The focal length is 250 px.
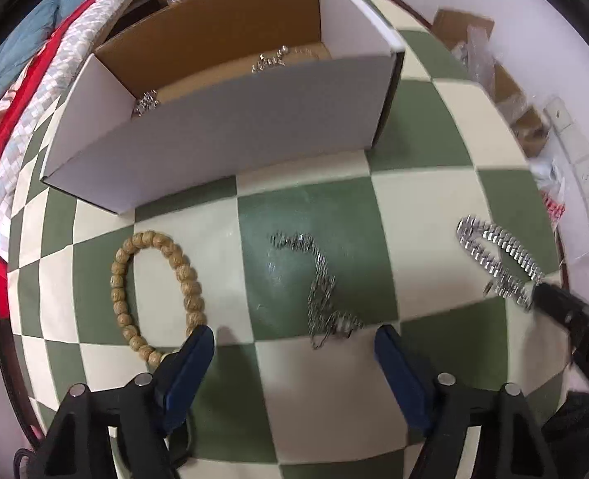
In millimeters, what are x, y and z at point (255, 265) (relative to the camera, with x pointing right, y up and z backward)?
(-21, -13, -132)

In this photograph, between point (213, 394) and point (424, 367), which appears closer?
point (424, 367)

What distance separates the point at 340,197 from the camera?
13.5 cm

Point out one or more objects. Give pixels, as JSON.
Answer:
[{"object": "thin chain", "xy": [321, 289]}]

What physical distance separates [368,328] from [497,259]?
9.3cm

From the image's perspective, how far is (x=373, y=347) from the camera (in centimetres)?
11.7

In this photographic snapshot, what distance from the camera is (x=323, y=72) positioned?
7.9cm

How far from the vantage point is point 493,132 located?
0.443 feet

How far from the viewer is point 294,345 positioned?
0.397 feet

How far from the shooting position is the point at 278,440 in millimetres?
110

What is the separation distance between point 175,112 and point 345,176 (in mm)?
94

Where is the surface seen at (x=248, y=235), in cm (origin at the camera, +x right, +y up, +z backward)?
(-2.5, 0.2, -13.6)

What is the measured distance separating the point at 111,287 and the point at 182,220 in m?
0.072

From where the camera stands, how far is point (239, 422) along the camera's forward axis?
11.4cm

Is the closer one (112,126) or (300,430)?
(300,430)

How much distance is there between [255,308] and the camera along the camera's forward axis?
12.7 centimetres

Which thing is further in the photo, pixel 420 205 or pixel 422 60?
pixel 422 60

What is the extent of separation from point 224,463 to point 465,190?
0.749 feet
